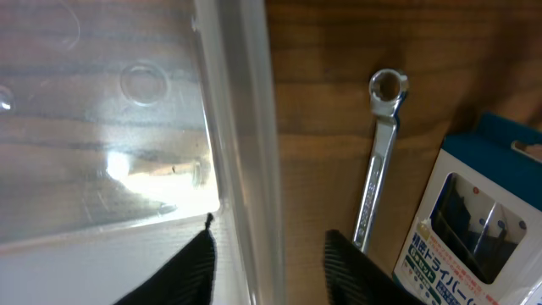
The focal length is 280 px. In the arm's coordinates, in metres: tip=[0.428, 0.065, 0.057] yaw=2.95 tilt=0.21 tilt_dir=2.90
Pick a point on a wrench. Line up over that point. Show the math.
Wrench: pixel (384, 107)
Going straight down, the gripper lands at: (243, 162)
Gap right in the picture ≈ 0.076 m
Gap up in the picture ≈ 0.031 m
Picture right, in the arm's axes = (cos(yaw), sin(yaw)) = (cos(2.95), sin(2.95)) = (-0.982, 0.190)
Picture up, in the arm's axes = (-sin(yaw), cos(yaw)) = (-0.190, -0.982)
Move = gap right × picture right + gap up × picture up = 0.076 × (-0.982, 0.190) + 0.031 × (-0.190, -0.982) = (-0.081, -0.016) m
Target = tip + move = (0.428, 0.065) + (-0.081, -0.016) = (0.347, 0.049) m
Length of the move = √((-0.081)² + (-0.016)²) = 0.083 m
Lined up already (within 0.02 m)? 0.083 ≥ 0.02, so no
